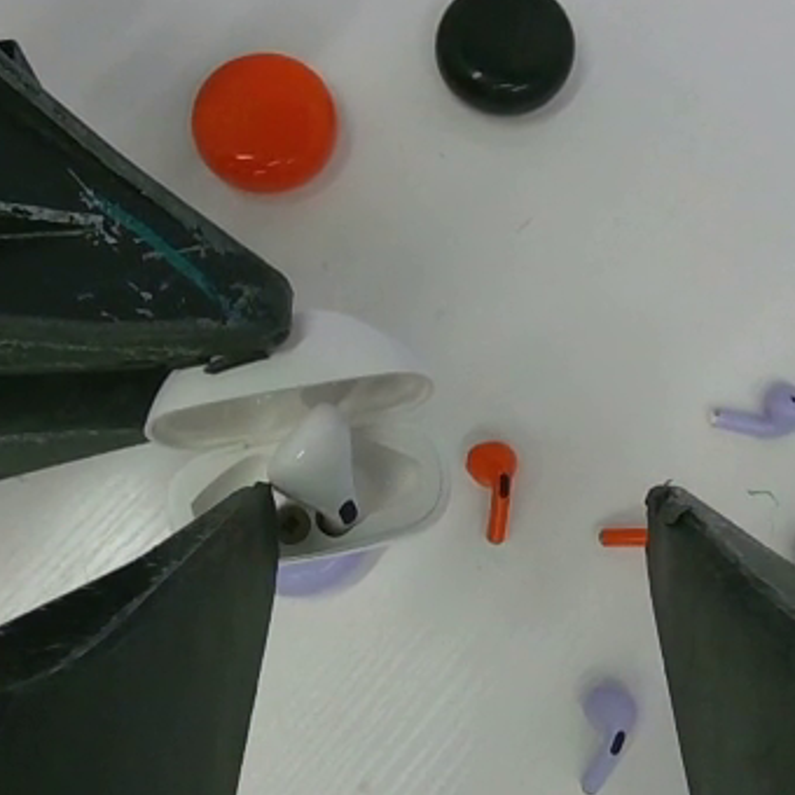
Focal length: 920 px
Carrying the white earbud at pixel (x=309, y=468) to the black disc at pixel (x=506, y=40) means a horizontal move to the right in the frame.
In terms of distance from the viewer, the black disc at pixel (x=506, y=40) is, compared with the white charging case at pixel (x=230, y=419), farther.
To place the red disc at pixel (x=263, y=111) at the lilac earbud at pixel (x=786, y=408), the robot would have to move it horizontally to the right in the image.
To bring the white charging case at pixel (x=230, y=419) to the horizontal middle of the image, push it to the right.
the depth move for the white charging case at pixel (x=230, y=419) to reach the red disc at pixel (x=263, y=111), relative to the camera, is farther
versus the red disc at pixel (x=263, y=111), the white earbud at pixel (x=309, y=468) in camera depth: closer
